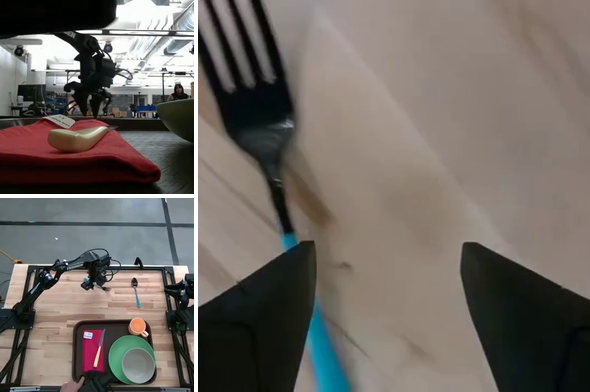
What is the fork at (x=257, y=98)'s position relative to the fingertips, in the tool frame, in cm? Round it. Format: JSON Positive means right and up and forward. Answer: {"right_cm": -5, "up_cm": 5, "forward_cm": 3}
